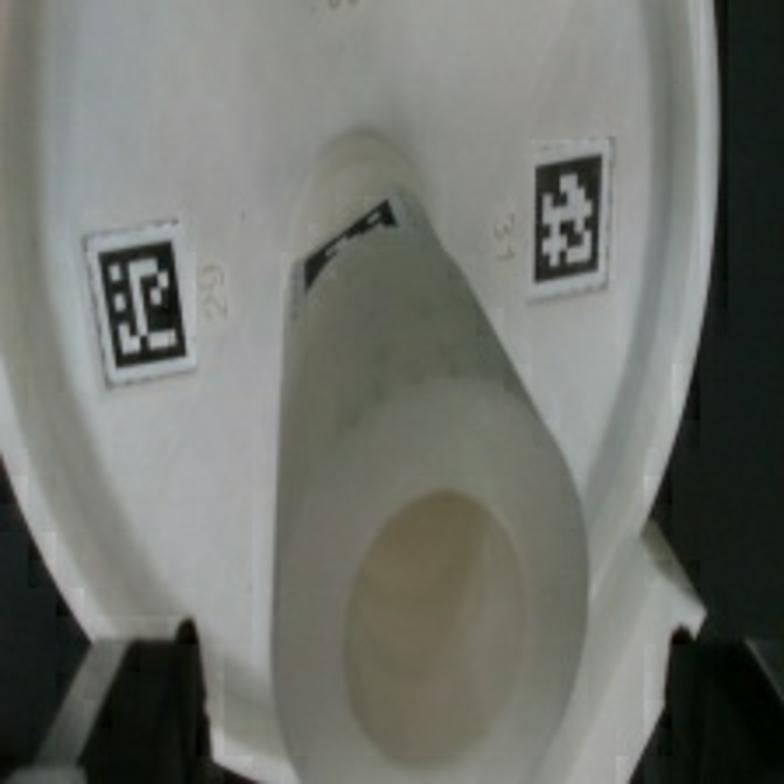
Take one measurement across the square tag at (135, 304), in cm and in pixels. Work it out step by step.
Real size ≈ 2.4 cm
Opposite edges: (95, 311), (181, 298)
Size in pixels = √((181 − 95)² + (311 − 298)²) = 87 px
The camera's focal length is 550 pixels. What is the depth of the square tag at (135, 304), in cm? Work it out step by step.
Distance from the camera = focal length × real size ÷ size in pixels = 550 × 2.4 ÷ 87 = 15.2 cm
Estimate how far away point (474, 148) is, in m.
0.162
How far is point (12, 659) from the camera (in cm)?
18.4
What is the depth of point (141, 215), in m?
0.154
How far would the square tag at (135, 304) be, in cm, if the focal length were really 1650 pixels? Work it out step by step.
Distance from the camera = focal length × real size ÷ size in pixels = 1650 × 2.4 ÷ 87 = 45.5 cm
